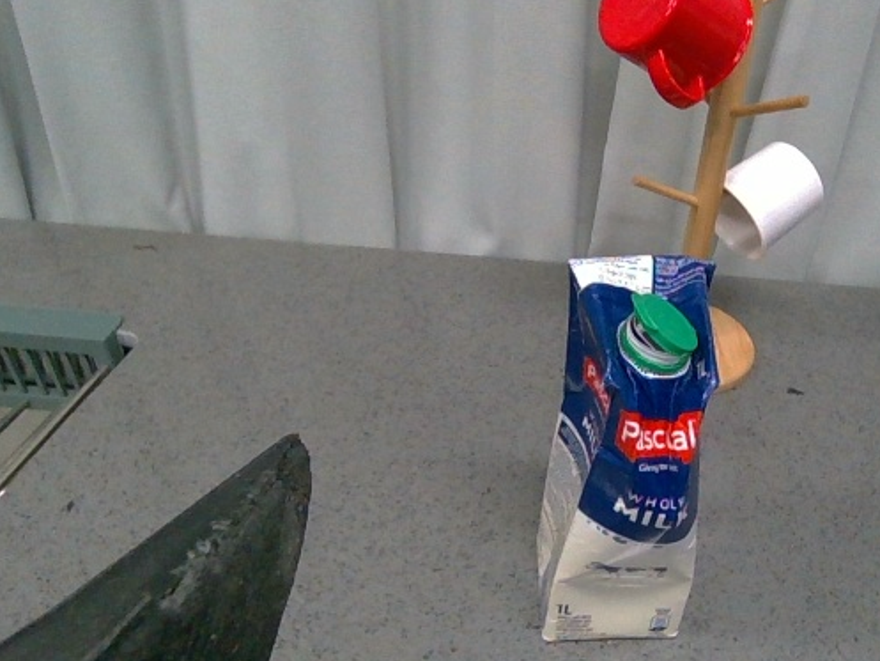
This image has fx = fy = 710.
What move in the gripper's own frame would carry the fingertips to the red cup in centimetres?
right: 7.6 cm; up: 1.9 cm; forward: 36.3 cm
